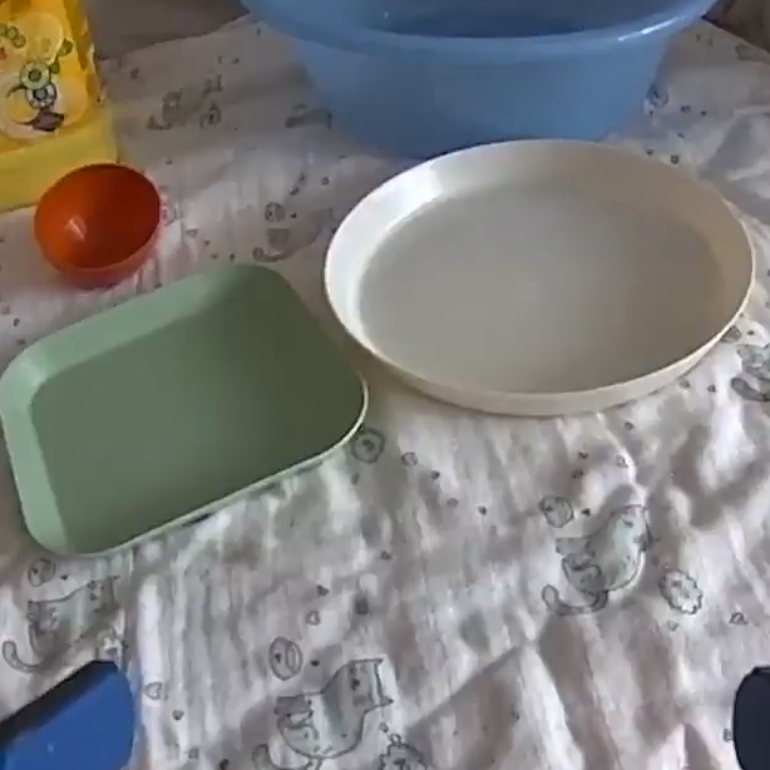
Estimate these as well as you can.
### To get to the orange bowl at (98, 217), does the green plate at (210, 386) need to travel up or down in the frame?
up

### Which horizontal direction in the frame leads the white plate at (537, 279) to the orange bowl at (98, 217)?
left

### Which direction, right or left, gets the white plate at (537, 279) over to the green plate at (210, 386)?
left

### Does the green plate at (210, 386) have a width smaller than 300 mm?
Yep.

